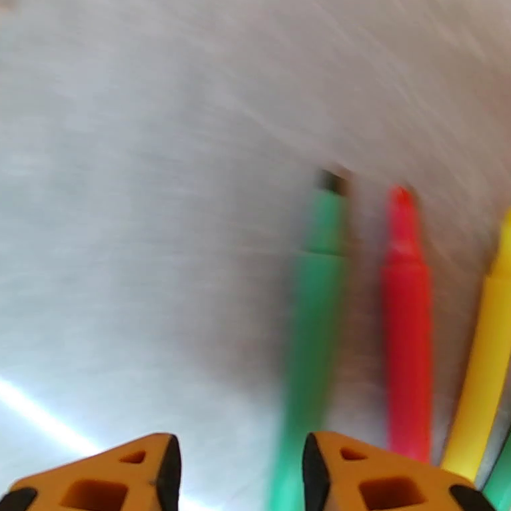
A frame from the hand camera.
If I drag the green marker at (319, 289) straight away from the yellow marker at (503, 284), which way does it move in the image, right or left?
Left.
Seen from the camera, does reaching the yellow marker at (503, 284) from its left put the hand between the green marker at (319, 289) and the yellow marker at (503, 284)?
Yes.
